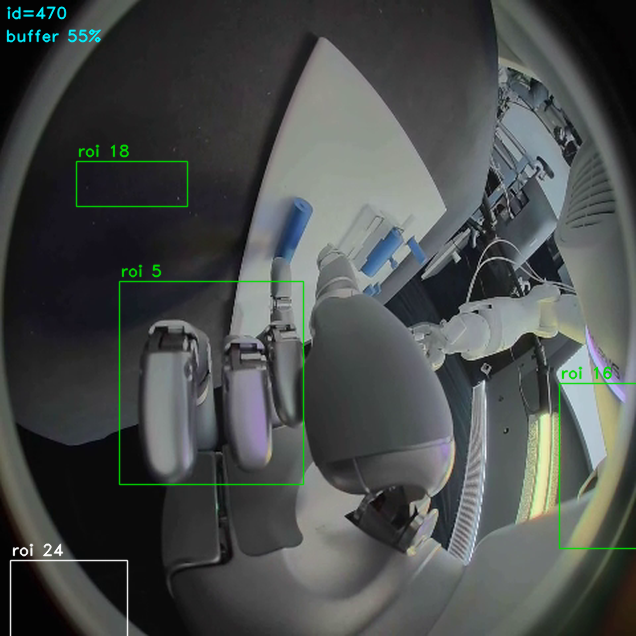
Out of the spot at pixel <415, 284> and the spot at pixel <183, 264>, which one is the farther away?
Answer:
spot at pixel <415, 284>
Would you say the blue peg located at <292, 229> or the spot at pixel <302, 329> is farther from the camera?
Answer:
spot at pixel <302, 329>
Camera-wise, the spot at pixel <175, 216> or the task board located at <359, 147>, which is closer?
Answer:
spot at pixel <175, 216>
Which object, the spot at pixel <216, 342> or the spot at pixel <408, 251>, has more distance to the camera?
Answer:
spot at pixel <408, 251>
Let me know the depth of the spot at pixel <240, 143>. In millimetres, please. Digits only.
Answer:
68
